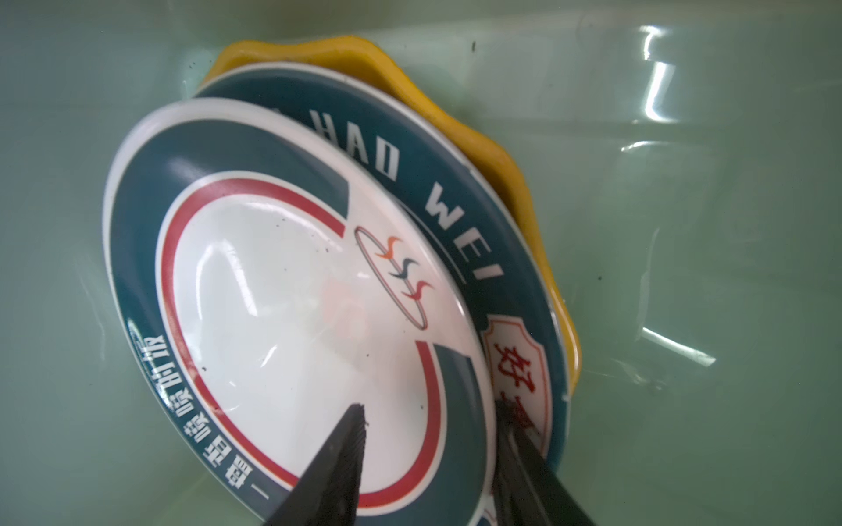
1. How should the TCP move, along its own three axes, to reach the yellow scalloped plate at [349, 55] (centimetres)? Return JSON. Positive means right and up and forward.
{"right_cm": -1.9, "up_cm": 9.6, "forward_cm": 3.2}
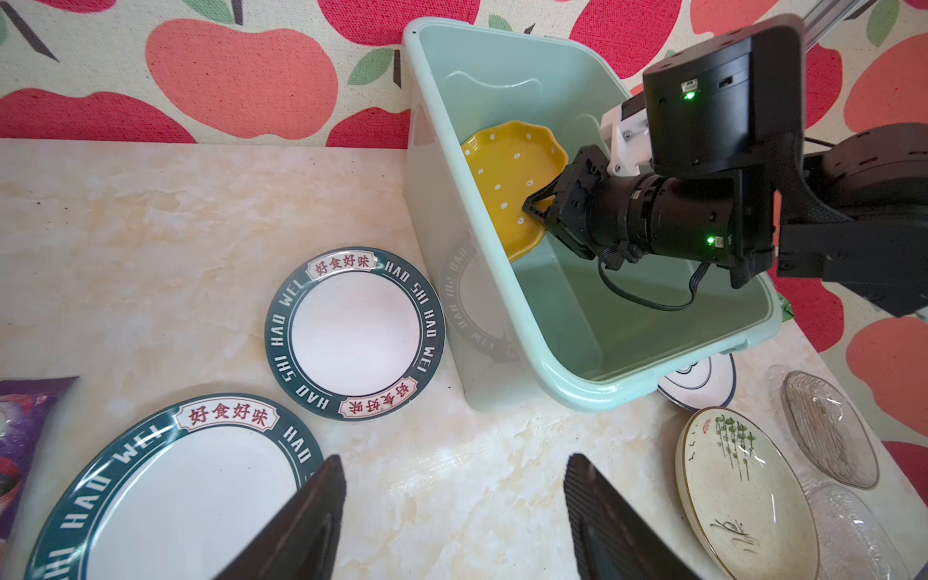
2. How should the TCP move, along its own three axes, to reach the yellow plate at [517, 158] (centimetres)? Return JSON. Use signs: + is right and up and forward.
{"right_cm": 8.1, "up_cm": 3.8, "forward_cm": 36.7}
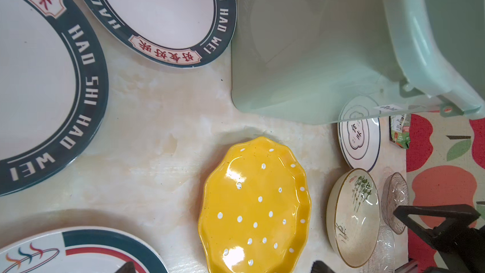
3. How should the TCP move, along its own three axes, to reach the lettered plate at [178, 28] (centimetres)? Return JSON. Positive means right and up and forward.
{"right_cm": -5.2, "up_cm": 11.8, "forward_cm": 21.0}
